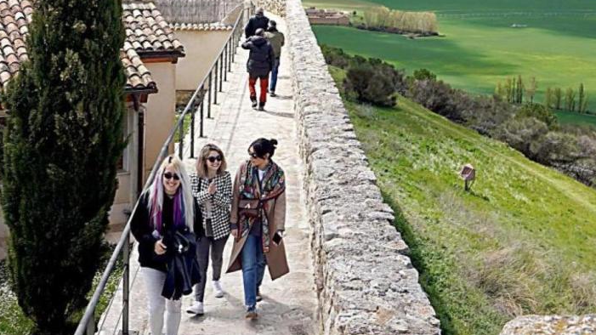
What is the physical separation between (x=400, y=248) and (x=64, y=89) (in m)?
5.27

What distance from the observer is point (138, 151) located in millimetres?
16321

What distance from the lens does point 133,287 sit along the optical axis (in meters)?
8.87

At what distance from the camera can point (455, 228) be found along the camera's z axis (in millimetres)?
13616

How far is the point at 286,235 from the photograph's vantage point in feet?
34.0

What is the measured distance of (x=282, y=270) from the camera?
8121 mm

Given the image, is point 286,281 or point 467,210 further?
point 467,210

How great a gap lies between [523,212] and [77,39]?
12.9m

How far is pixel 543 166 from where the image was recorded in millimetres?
31484

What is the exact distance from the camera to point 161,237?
21.8 ft

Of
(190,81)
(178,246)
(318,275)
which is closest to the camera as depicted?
(178,246)

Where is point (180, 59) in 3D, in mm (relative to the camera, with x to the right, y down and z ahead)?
(-3407, -3124, 25537)

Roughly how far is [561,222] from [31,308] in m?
14.1

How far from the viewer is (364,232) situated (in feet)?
24.9

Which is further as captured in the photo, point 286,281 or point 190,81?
point 190,81

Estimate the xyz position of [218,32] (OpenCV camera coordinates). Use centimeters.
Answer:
(-241, -407, 2663)

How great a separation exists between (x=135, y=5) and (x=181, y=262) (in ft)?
44.9

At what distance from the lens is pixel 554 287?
12.0 m

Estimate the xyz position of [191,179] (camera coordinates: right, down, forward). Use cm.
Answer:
(-99, 11, 815)

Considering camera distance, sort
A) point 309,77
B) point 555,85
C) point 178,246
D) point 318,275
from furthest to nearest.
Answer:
1. point 555,85
2. point 309,77
3. point 318,275
4. point 178,246

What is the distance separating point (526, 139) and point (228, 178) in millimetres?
27838

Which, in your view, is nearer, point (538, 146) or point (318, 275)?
point (318, 275)

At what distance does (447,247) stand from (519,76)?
5975 cm
